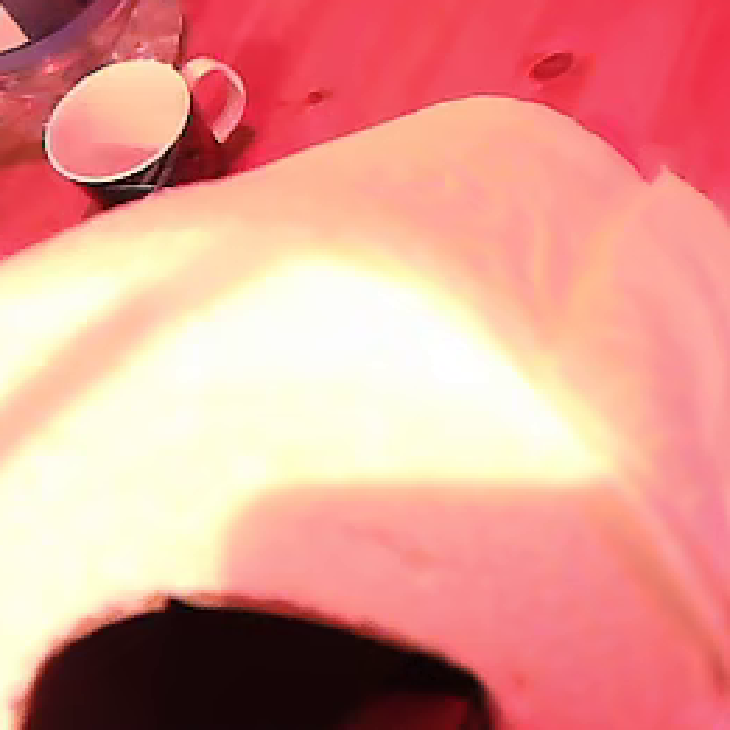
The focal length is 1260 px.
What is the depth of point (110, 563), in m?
0.10
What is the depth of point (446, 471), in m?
0.10
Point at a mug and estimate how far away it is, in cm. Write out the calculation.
Pixel: (127, 132)
Edge pixels: (45, 153), (244, 97)
Apparent span = sqrt((244 - 45)**2 + (153 - 97)**2) = 207 px
Real span ~ 11.6 cm
Depth = focal length * real span / apparent span = 1260 * 11.6 / 207 = 70.6 cm
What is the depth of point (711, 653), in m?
0.10
